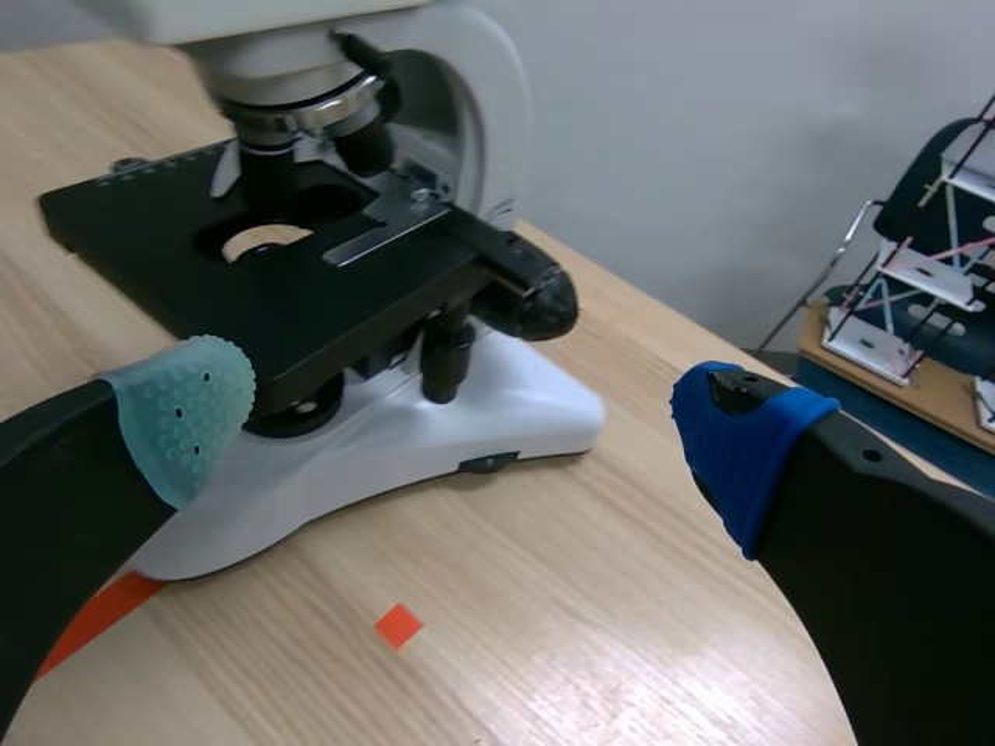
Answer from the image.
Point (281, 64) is 265 mm above the tabletop.
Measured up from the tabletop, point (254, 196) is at 201 mm.
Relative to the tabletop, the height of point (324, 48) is 269 mm.
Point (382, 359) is 92 mm above the tabletop.
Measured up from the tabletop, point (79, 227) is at 188 mm.
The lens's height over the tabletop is 347 mm.
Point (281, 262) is 190 mm above the tabletop.
